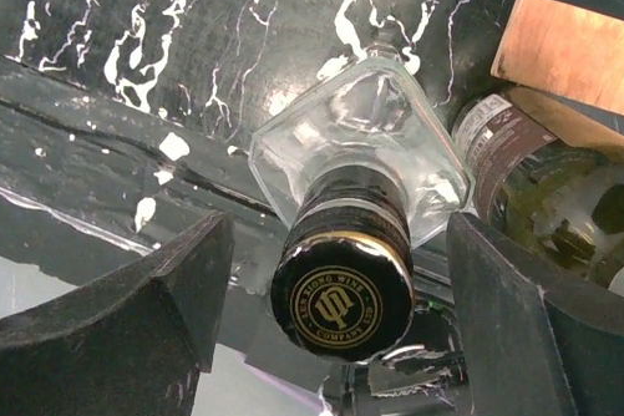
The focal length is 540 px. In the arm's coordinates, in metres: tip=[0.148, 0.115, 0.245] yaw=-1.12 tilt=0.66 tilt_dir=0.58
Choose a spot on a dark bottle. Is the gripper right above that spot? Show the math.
Dark bottle: pixel (343, 289)
Going straight down, the gripper lands at: (362, 103)
Error right in the image ≈ 0.011 m (as if seen from straight overhead; perspective puts the point's pixel left of the landing spot)
Error up in the image ≈ -0.001 m
Image right, in the arm's axes = (cos(yaw), sin(yaw)) = (cos(-1.12), sin(-1.12)) = (0.436, -0.900)
Image up, in the arm's axes = (-sin(yaw), cos(yaw)) = (0.900, 0.436)
Move = error right · image right + error up · image up = 0.011 · (0.436, -0.900) + (-0.001) · (0.900, 0.436) = (0.004, -0.010) m
Goal = tip + move = (0.148, 0.115) + (0.004, -0.010) = (0.152, 0.105) m
Distance to move = √(0.004² + (-0.010)²) = 0.011 m
Lined up (within 0.02 m)? 0.011 < 0.02, so yes
